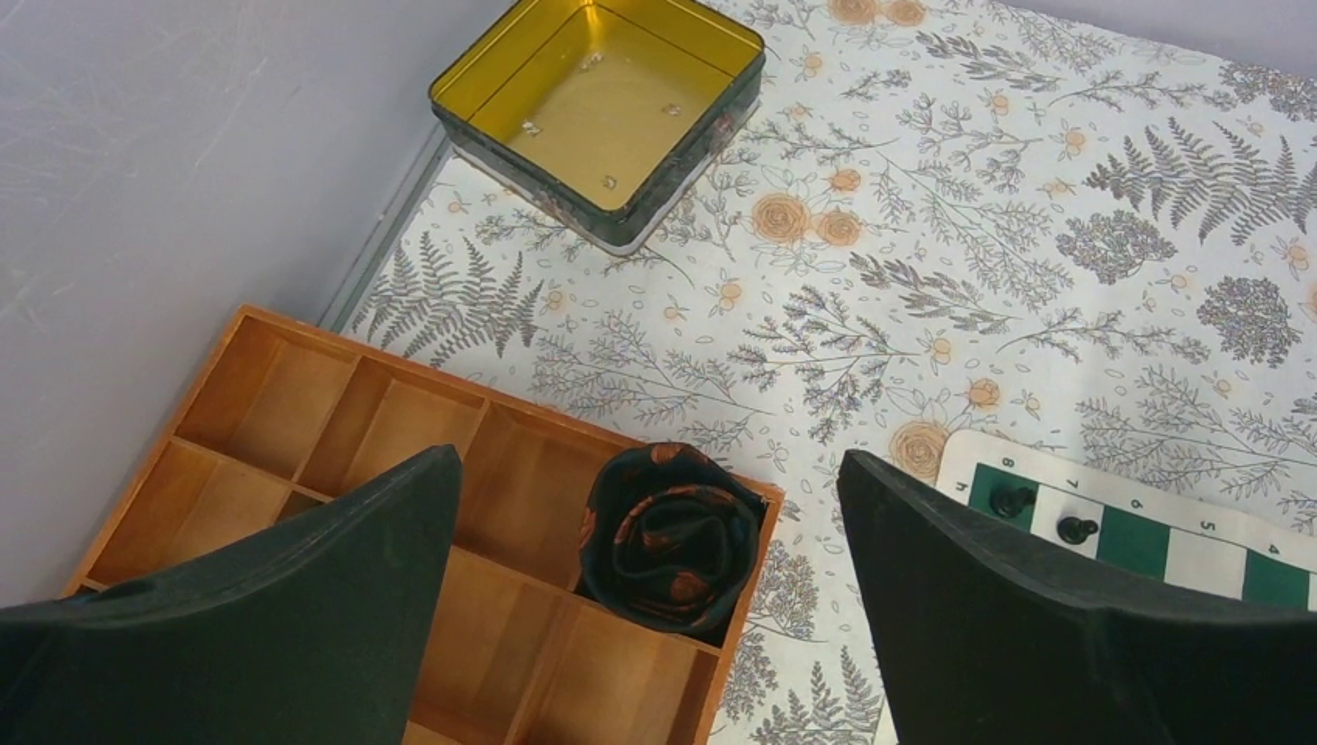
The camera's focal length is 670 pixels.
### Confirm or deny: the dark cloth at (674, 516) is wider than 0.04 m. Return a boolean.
True

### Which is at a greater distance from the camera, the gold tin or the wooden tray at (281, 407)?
gold tin

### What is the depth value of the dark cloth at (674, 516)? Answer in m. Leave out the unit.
0.343

